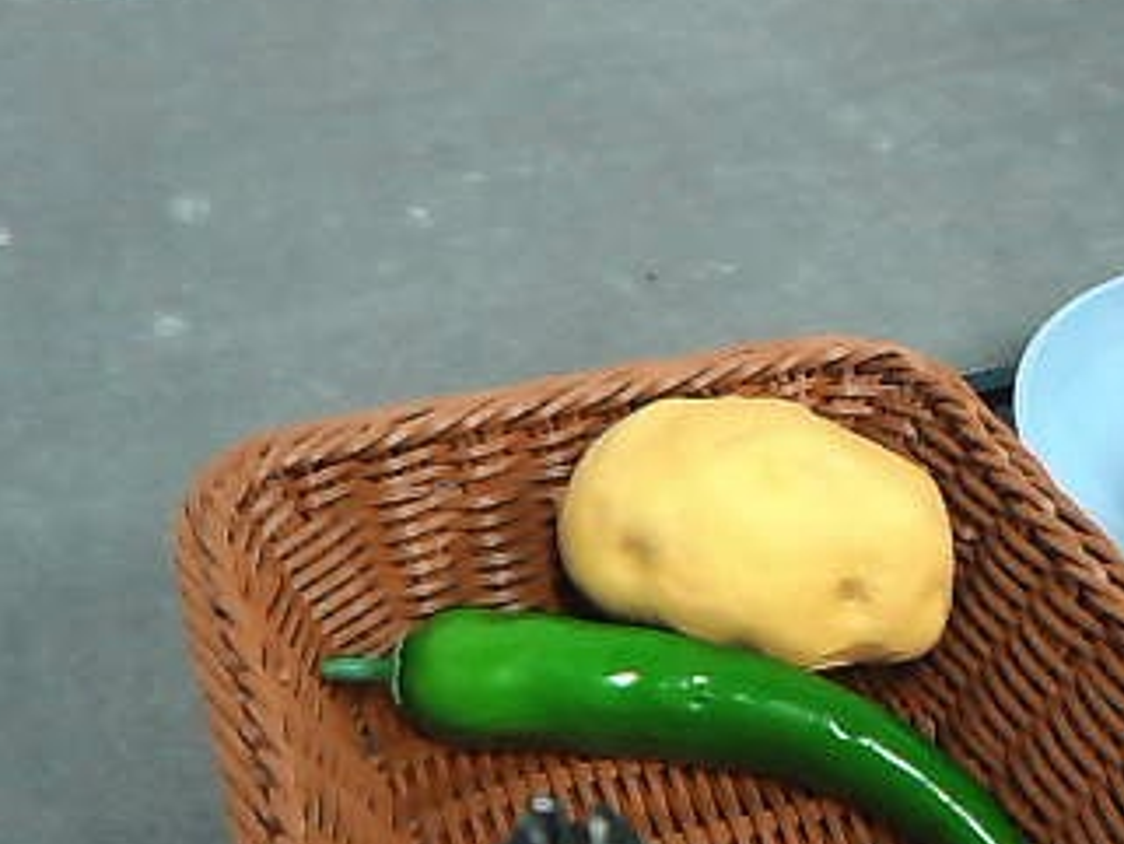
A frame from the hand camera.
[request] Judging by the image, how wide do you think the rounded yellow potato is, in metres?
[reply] 0.058 metres
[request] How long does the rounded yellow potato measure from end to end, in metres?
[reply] 0.088 metres
